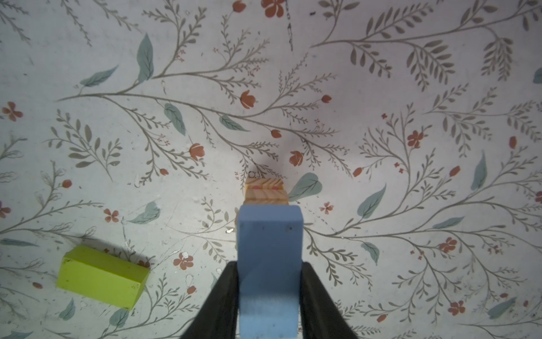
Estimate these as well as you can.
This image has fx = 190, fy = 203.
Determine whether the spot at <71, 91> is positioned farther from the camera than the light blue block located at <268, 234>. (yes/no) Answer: Yes
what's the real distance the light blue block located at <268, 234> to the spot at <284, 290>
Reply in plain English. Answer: Roughly 2.6 centimeters in a straight line.
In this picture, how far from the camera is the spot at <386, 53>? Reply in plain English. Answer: That's 13.6 centimeters.
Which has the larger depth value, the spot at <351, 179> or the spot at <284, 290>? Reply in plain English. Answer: The farther one is the spot at <351, 179>.
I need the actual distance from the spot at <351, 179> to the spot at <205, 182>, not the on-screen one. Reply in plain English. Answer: Looks like 12.0 centimeters.
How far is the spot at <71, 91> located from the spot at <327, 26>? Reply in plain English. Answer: It comes to 18.3 centimeters.
